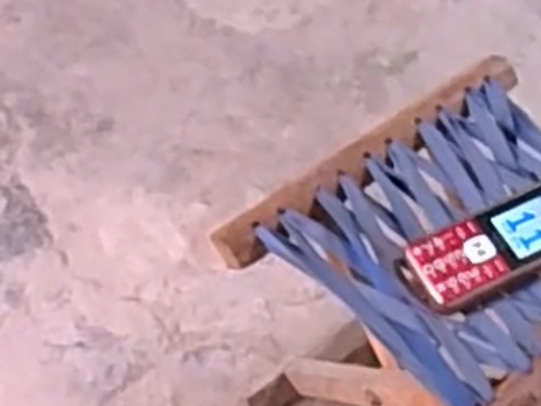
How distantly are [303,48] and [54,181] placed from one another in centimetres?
29.5

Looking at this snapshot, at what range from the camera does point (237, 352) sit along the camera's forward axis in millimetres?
866

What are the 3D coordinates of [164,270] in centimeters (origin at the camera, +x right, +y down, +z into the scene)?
(-9.2, 6.3, 92.6)

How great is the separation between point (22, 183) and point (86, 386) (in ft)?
0.756

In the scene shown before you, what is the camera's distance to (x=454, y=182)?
672mm

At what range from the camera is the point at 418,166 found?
675 mm

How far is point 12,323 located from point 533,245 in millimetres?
487

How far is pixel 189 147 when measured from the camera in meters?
1.014

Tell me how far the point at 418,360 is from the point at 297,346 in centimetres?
28.3

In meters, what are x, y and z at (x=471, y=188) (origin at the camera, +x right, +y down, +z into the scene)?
(0.139, -0.011, 0.669)

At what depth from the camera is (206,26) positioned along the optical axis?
112.3 cm

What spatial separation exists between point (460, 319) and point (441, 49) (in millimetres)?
539

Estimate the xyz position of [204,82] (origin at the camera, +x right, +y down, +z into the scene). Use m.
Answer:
(-0.064, -0.125, 1.074)

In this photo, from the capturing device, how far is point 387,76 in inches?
42.18

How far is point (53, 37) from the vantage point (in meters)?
1.138

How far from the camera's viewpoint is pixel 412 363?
586 mm

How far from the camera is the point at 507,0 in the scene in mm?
1136

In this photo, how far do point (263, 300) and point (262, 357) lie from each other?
5.6 centimetres
